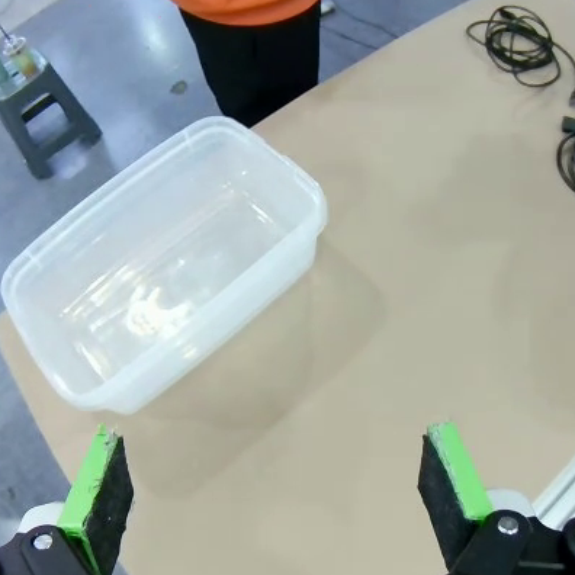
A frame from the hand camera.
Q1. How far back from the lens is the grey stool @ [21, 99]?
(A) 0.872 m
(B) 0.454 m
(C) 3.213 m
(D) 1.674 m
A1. D

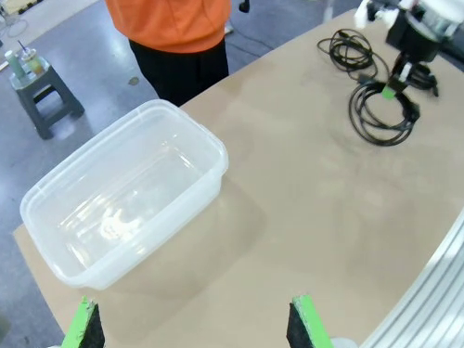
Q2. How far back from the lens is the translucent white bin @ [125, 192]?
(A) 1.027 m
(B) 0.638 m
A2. B

